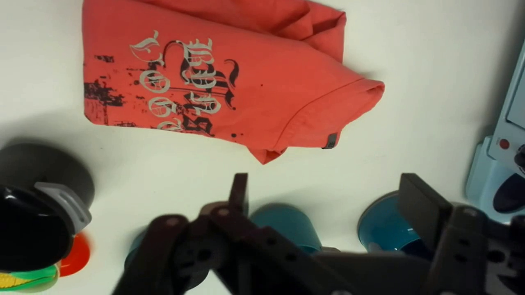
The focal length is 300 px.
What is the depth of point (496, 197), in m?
0.437
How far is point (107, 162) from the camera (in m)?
0.352
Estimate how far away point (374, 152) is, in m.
0.413
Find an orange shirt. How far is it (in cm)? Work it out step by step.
Location: (219, 69)
Edge pixels: (84, 81), (381, 81)
Span in the image = 381 − 84 = 297 px
True span ≈ 29.7 cm
Depth = focal length × true span ÷ span in the image = 300 × 29.7 ÷ 297 = 30.0 cm
